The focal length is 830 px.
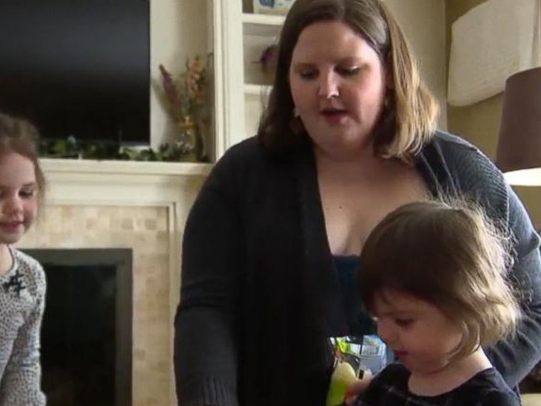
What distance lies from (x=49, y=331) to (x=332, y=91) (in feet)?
7.59

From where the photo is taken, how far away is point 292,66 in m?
0.99

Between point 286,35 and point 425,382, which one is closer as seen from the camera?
point 425,382

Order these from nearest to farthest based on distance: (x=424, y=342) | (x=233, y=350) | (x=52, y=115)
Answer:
(x=424, y=342), (x=233, y=350), (x=52, y=115)

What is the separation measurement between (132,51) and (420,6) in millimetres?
1249

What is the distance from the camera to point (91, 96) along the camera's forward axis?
9.93 ft

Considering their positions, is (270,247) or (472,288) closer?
(472,288)

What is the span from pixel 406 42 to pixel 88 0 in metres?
2.24

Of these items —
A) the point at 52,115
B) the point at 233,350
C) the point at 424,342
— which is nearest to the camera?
the point at 424,342

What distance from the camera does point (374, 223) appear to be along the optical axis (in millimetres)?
1024

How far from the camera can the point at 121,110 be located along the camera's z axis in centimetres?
304

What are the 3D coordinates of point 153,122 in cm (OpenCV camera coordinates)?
(-44, -30, 316)

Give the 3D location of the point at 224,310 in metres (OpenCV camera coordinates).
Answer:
(-0.05, 0.13, 0.98)

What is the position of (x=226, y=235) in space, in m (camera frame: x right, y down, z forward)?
(-0.05, 0.04, 1.02)

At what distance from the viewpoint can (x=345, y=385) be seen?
0.93 meters

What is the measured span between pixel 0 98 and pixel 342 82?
2.27m

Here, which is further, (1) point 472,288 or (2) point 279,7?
(2) point 279,7

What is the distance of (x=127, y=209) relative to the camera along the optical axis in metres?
3.02

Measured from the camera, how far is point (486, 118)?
3183 millimetres

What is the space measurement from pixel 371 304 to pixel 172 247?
90.7 inches

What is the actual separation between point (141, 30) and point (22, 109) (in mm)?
518

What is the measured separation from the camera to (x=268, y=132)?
3.50ft

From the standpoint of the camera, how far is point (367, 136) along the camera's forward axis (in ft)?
3.34
